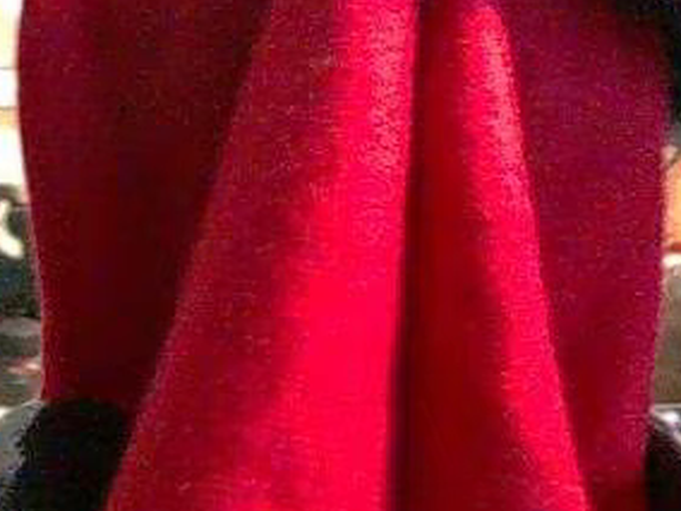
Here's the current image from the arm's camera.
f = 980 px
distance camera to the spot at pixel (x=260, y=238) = 6.1 cm
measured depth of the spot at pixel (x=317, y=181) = 6.1 cm
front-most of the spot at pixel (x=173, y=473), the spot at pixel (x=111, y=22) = the spot at pixel (x=173, y=473)
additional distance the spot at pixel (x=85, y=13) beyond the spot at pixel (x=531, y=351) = 2.9 cm
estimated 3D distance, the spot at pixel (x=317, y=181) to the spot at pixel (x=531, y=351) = 1.7 cm
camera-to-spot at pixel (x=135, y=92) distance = 8.8 cm
